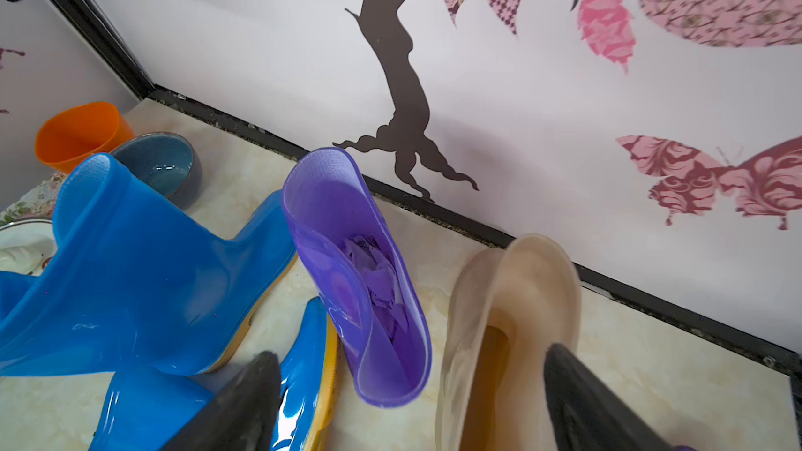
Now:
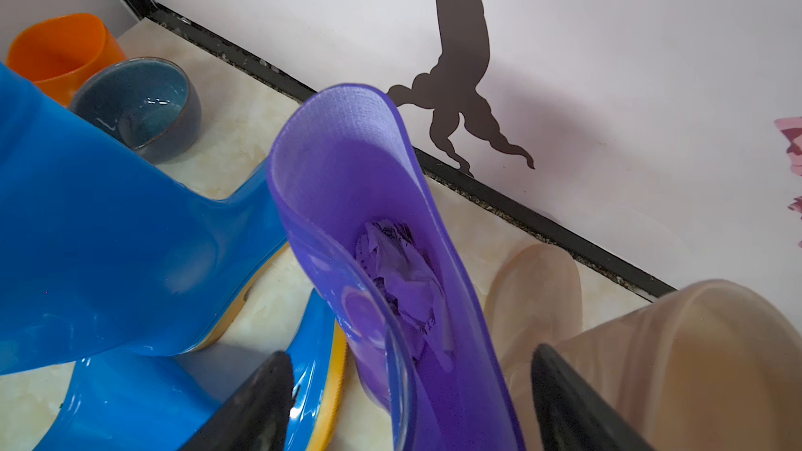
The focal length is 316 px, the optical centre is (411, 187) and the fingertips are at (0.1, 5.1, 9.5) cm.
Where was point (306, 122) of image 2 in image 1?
[300, 171]
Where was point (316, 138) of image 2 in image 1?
[307, 180]
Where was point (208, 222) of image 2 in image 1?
[223, 258]
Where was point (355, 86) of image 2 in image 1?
[328, 148]
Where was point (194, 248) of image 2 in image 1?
[212, 279]
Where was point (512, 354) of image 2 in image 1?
[465, 336]
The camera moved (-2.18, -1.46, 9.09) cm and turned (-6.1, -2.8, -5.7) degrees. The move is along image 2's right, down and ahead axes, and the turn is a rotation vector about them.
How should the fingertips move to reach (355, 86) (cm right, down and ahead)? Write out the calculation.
In image 1: (328, 148)
Lens distortion: small, but non-square pixels can throw off triangulation
Depth by eye ≈ 13.3 cm
Right of the camera ≈ -2.4 cm
Down from the camera ≈ -4.0 cm
Offset = (right, down, depth) - fingertips = (-2.4, -4.0, 13.3) - (0.1, 5.1, 9.5) = (-2.5, -9.1, 3.8) cm
Between the fingers? no
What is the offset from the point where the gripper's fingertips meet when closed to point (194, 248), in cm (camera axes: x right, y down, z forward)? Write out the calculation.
In image 1: (212, 279)
Lens distortion: small
Without the rotation = (212, 279) rotated by (6.1, 2.8, 5.7) degrees = (231, 223)
Shift in x = 231 - 194 = 37 px
Pixels from centre = 231 - 411 = -180 px
Depth = (focal length * move right - pixels from centre * move ahead) / shift = (316 * (-2.18) - (-180) * 9.09) / 37 = (-688.88 - (-1636.2)) / 37 = 947.32 / 37 = 25.6 cm
Right of the camera ≈ -17.6 cm
Down from the camera ≈ 4.7 cm
Offset = (right, down, depth) - fingertips = (-17.6, 4.7, 25.6) - (0.1, 5.1, 9.5) = (-17.7, -0.4, 16.1) cm
Between the fingers? no
